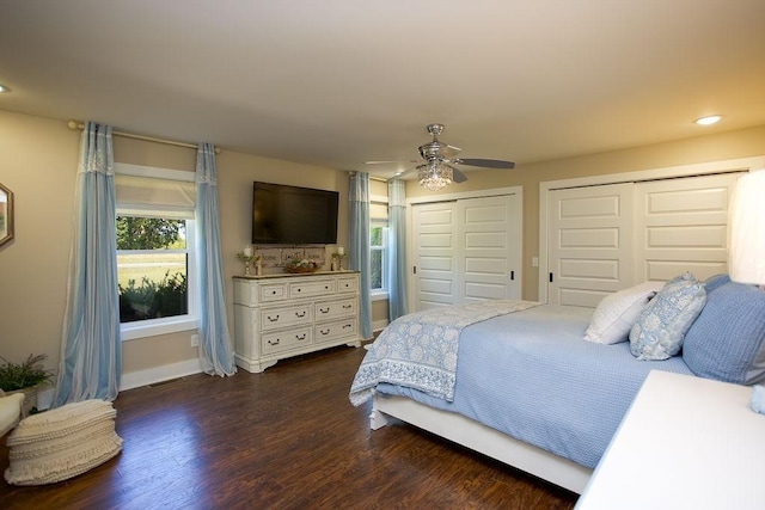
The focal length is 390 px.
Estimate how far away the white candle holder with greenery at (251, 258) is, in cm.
431.6
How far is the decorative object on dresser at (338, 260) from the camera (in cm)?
513.5
